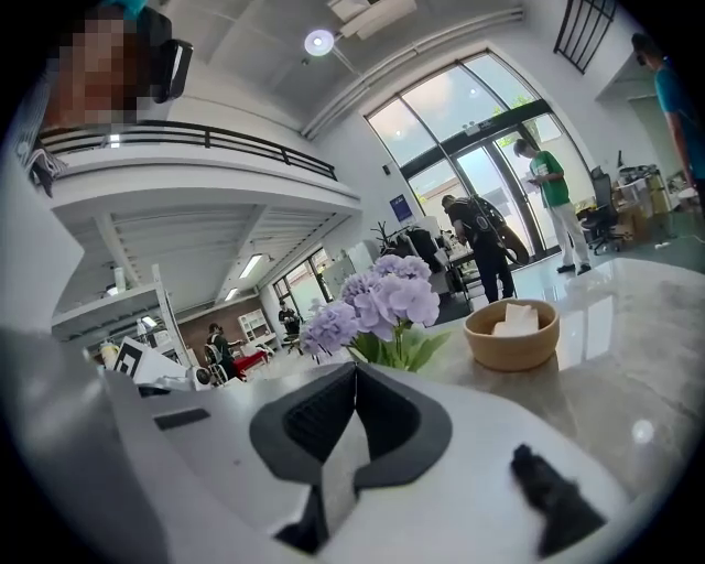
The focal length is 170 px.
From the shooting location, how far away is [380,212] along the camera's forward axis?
10.410 ft

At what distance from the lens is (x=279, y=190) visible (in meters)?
1.808

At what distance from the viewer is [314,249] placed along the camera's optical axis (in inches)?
173.43

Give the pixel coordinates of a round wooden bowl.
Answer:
[511, 339]

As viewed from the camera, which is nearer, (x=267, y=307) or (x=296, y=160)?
(x=296, y=160)

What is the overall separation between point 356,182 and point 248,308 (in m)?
5.249

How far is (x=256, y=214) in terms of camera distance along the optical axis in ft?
6.937

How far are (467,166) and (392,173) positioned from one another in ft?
4.710

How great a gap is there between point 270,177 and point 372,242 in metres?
2.169

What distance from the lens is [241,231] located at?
97.79 inches

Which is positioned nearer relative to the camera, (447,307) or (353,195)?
(447,307)

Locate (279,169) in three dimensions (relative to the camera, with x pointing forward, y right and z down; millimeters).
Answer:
(1789, -995, -1451)

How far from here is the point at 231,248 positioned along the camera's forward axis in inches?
109.20

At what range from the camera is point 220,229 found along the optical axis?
7.017ft

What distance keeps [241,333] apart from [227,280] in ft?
7.513

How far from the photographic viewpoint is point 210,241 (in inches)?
88.33

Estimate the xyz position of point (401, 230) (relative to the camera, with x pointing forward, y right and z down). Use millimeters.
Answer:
(2900, 819, -928)
